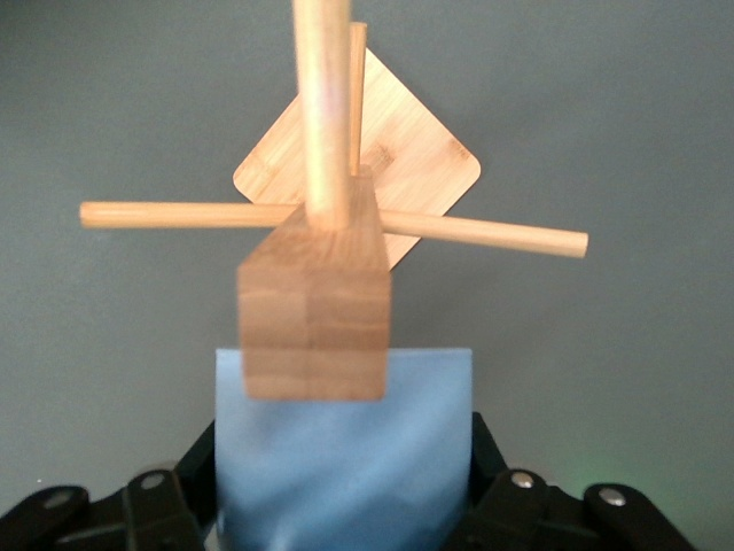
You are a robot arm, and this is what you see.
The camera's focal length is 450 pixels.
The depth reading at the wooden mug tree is 0.272 m.
